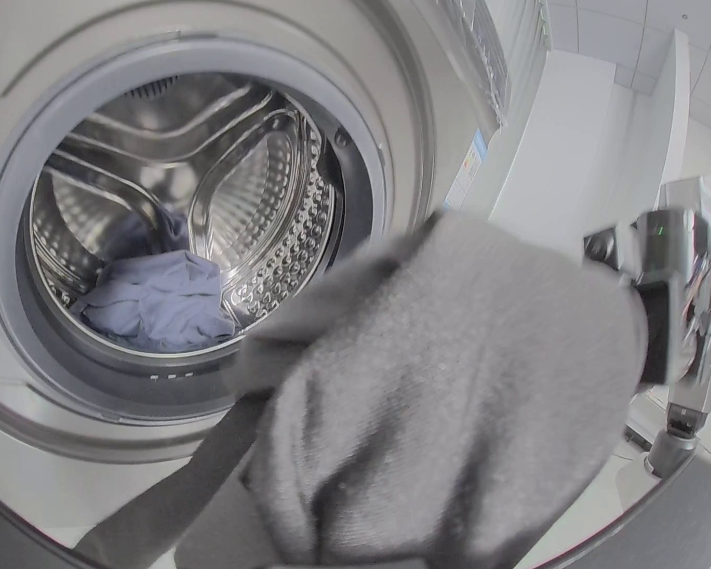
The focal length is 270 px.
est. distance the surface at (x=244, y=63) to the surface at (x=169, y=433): 33.5 cm
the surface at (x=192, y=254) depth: 38.4 cm
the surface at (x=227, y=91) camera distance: 32.3 cm
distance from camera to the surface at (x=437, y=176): 28.7 cm
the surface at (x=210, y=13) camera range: 8.0 cm
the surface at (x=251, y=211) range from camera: 49.1 cm
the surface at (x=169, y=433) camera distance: 22.8 cm
